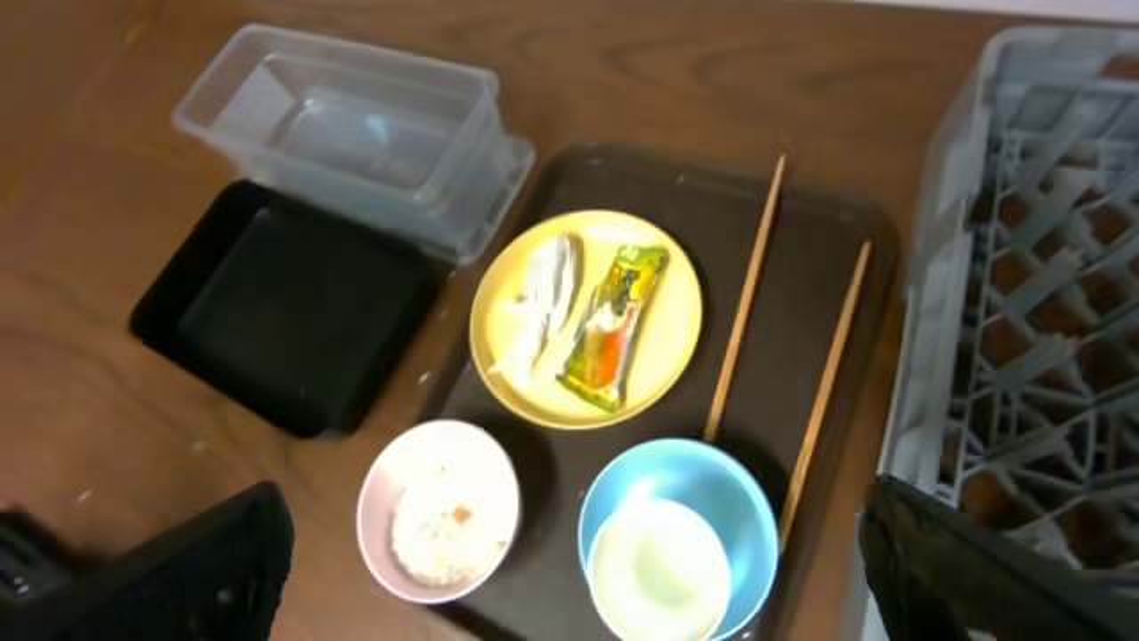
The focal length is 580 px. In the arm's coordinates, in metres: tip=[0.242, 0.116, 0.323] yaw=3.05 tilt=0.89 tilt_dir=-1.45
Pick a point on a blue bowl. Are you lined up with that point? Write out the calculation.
Blue bowl: at (678, 470)
Spot straight below the gripper: (679, 570)
Error right in the picture ≈ 0.001 m
Error up in the picture ≈ 0.060 m
Picture right, in the arm's axes = (cos(yaw), sin(yaw)) = (cos(3.05), sin(3.05)) = (-0.996, 0.091)
Picture up, in the arm's axes = (-sin(yaw), cos(yaw)) = (-0.091, -0.996)
Move = error right × picture right + error up × picture up = 0.001 × (-0.996, 0.091) + 0.060 × (-0.091, -0.996) = (-0.006, -0.060) m
Target = tip + move = (0.242, 0.116) + (-0.006, -0.060) = (0.236, 0.056) m
Distance to move = √((-0.006)² + (-0.060)²) = 0.060 m
Lined up (within 0.02 m)? 0.060 ≥ 0.02, so no
